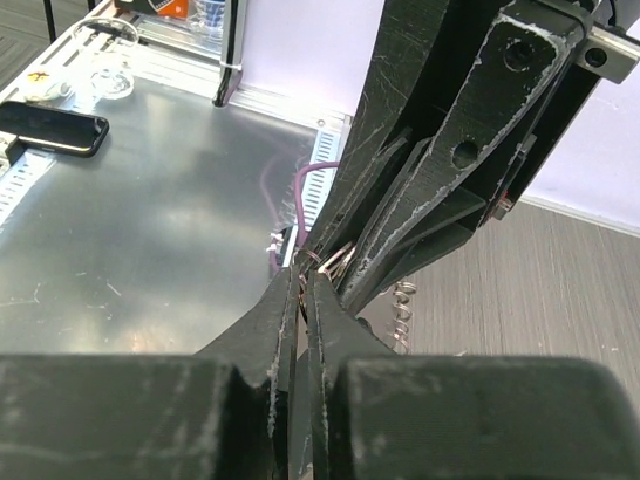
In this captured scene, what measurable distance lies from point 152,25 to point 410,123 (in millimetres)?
830

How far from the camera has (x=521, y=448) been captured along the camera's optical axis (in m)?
0.031

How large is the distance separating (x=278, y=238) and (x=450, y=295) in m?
0.246

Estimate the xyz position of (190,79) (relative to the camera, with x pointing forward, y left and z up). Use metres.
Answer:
(0.760, 0.219, 0.272)

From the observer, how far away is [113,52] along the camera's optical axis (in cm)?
75.8

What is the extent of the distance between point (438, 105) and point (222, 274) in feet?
1.446

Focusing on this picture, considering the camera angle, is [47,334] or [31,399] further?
[47,334]

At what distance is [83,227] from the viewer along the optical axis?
1.814 feet

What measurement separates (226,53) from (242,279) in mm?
375

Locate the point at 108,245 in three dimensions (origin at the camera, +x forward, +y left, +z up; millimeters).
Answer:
(547, 256, -6)

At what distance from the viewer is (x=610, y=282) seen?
0.720 metres

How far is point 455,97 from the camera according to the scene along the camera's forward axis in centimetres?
15.5

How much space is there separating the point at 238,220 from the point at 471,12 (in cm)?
50.3

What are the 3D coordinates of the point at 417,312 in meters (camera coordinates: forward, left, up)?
(0.600, -0.126, -0.093)

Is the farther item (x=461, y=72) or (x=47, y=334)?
(x=47, y=334)

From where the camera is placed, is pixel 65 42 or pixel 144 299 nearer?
pixel 144 299

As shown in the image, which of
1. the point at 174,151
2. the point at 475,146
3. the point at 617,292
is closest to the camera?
the point at 475,146

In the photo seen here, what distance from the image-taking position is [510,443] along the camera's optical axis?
0.031m

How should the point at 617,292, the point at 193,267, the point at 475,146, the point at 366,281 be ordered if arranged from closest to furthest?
the point at 475,146 → the point at 366,281 → the point at 193,267 → the point at 617,292

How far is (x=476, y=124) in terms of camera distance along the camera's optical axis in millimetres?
142

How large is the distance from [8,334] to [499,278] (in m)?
0.616

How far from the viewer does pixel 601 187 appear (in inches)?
32.89

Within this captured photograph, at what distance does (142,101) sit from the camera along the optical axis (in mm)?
705
